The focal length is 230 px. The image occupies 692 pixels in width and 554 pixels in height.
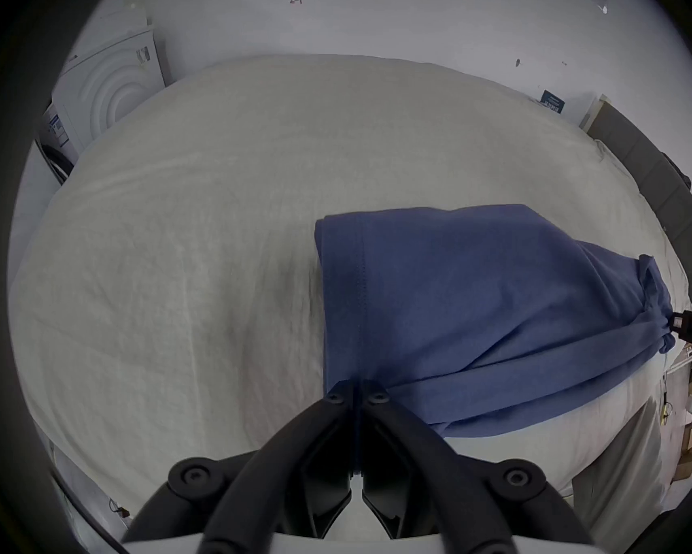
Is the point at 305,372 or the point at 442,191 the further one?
the point at 442,191

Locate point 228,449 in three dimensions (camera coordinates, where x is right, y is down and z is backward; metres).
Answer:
(-0.065, 0.092, -0.090)

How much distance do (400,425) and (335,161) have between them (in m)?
0.20

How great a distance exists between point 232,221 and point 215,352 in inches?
3.76

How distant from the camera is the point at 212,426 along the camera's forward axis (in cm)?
9.5

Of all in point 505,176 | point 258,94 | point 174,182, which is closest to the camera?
point 174,182

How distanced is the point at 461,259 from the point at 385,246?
0.05 metres

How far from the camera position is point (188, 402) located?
0.10m

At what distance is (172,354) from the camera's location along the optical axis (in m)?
0.11

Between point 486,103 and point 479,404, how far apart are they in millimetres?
607

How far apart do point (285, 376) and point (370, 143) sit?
223 millimetres

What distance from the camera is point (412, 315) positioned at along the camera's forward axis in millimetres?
127

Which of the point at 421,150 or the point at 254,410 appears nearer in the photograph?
the point at 254,410

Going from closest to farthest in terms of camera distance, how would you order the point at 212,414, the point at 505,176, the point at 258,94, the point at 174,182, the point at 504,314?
the point at 212,414
the point at 504,314
the point at 174,182
the point at 505,176
the point at 258,94

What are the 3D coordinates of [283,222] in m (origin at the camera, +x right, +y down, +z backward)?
(-0.045, -0.039, -0.158)

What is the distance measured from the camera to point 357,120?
0.24m

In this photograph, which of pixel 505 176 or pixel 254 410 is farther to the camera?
pixel 505 176

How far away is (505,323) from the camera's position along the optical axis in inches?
4.88

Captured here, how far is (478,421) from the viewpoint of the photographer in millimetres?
109

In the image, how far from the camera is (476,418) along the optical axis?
0.362ft

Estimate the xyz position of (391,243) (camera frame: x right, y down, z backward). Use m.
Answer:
(0.028, -0.021, -0.142)

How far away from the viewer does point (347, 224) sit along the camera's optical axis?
0.15 m

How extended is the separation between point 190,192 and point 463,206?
0.25 meters
